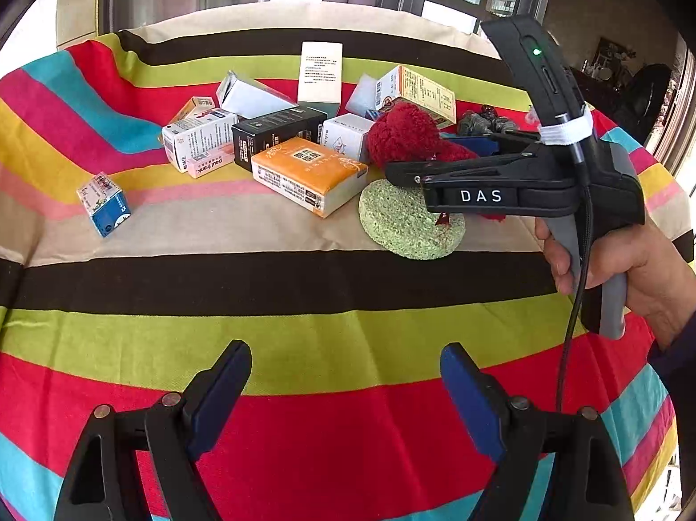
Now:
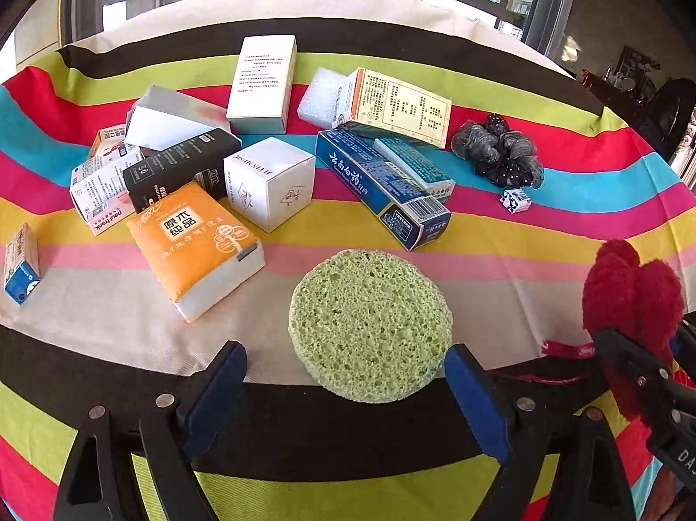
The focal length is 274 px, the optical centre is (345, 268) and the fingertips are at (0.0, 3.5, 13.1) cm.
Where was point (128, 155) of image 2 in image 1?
[227, 117]
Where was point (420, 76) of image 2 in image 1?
[433, 76]
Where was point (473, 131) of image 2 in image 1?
[472, 117]
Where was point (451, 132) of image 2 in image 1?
[457, 117]
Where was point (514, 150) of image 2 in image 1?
[503, 129]
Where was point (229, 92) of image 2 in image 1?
[296, 82]
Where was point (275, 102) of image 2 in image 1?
[335, 92]
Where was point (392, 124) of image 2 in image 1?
[424, 102]
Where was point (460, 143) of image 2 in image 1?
[463, 126]
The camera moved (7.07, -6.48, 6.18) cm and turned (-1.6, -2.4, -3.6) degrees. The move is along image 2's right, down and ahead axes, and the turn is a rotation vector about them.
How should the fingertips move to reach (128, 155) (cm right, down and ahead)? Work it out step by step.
Match in image 1: (227, 117)
Lens distortion: too large to triangulate
Estimated depth: about 14.4 cm
Right of the camera: about -16.2 cm
Down from the camera: about -8.4 cm
Offset = (right, down, depth) - fingertips = (-16.2, -8.4, 14.4) - (0.0, 3.5, 13.1) = (-16.2, -11.9, 1.3) cm
Between the fingers? no
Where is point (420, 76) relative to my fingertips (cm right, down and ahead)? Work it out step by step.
Match in image 1: (433, 76)
Lens distortion: too large to triangulate
Estimated depth: about 22.3 cm
Right of the camera: about 7.7 cm
Down from the camera: about -19.8 cm
Offset = (right, down, depth) - fingertips = (7.7, -19.8, 22.3) - (0.0, 3.5, 13.1) = (7.7, -23.3, 9.2) cm
Between the fingers? no
